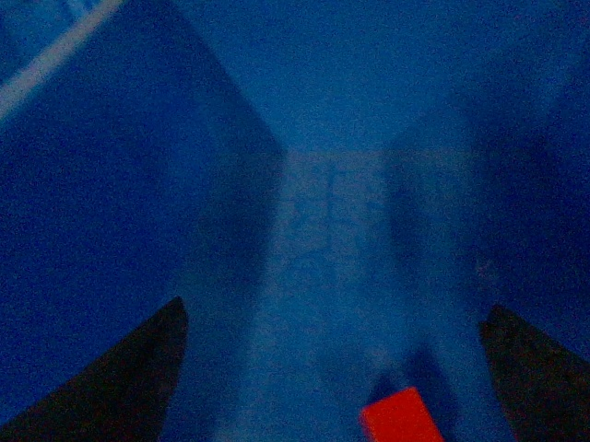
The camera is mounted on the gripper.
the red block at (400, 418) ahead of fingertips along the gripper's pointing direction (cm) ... 4
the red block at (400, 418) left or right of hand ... right
